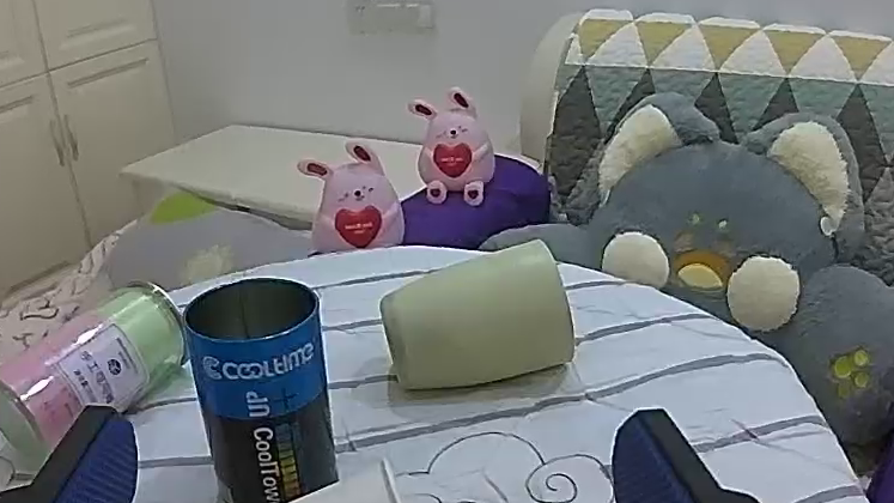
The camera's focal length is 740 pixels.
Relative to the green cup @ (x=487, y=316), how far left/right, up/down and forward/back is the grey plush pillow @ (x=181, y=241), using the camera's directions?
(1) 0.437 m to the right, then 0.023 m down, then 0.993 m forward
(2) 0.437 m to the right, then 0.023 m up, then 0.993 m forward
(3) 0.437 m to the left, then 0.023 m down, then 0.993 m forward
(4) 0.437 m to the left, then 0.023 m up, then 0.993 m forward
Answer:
4
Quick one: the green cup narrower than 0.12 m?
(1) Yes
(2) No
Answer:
1
